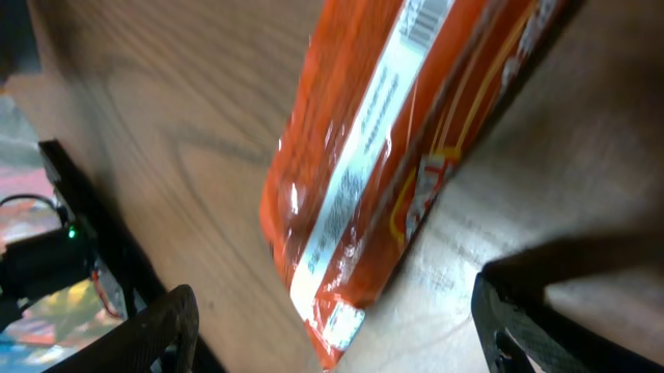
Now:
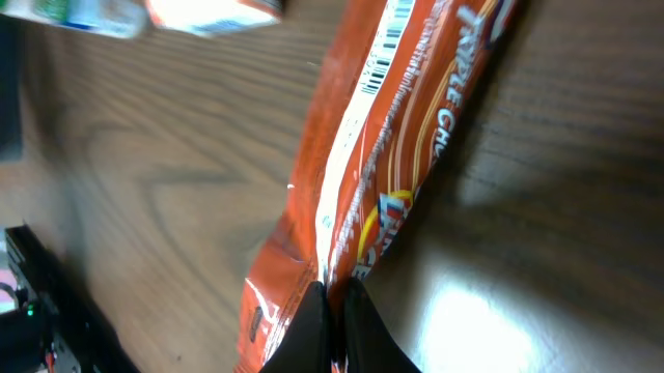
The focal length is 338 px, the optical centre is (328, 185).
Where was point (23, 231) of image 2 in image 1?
[54, 146]
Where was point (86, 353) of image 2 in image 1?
[126, 278]
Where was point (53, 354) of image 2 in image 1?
[96, 272]
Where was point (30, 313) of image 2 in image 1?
[72, 233]
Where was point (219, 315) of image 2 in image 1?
[248, 282]
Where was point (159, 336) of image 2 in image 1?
[189, 278]
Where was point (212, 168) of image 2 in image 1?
[243, 142]
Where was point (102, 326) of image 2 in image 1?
[136, 252]
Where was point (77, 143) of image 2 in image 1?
[95, 72]
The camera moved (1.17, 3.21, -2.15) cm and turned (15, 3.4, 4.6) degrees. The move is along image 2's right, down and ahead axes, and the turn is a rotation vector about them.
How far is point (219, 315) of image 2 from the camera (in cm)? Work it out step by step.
Match in image 1: (248, 282)
Lens distortion: small
Without the rotation = (248, 282) rotated by (-15, -3.4, -4.6) degrees = (228, 399)
Shift in y = 399 - 315 = 84 px
Pixels from centre = 399 - 185 = 214 px
Depth = (focal length · move down - pixels from centre · move ahead) / shift = (338 · 3.21 - 214 · (-2.15)) / 84 = (1084.98 - (-460.1)) / 84 = 1545.08 / 84 = 18.4 cm
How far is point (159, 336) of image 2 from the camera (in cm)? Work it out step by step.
Match in image 1: (189, 278)
Lens distortion: small
Without the rotation = (189, 278) rotated by (-15, -3.4, -4.6) degrees = (159, 402)
Shift in y = 402 - 336 = 66 px
Pixels from centre = 402 - 185 = 217 px
Depth = (focal length · move down - pixels from centre · move ahead) / shift = (338 · 3.21 - 217 · (-2.15)) / 66 = (1084.98 - (-466.55)) / 66 = 1551.53 / 66 = 23.5 cm
